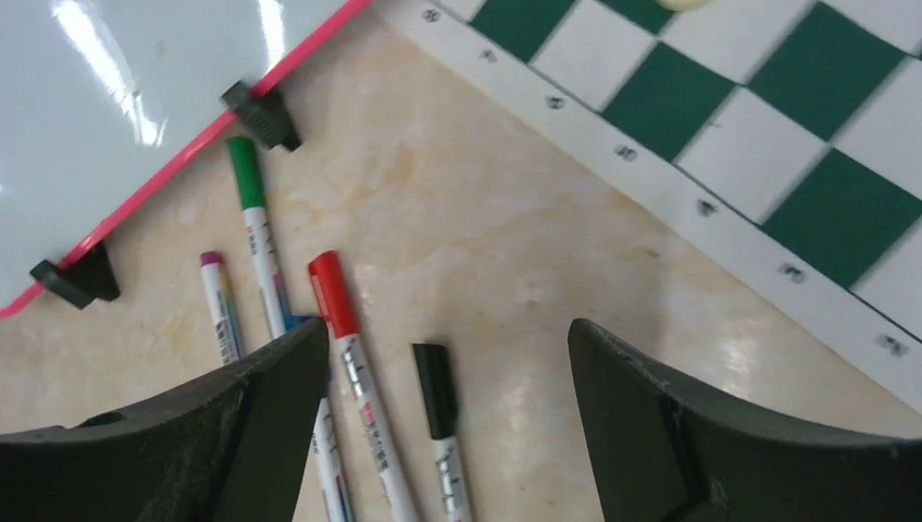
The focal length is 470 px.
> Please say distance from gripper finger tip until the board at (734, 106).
The gap is 0.136 m.
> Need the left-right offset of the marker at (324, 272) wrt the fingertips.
0.060 m to the left, roughly.
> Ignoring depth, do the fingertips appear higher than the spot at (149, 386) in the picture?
Yes.
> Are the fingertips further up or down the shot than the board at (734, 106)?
The fingertips are further down in the shot.
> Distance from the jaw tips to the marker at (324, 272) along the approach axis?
Approximately 0.058 m.
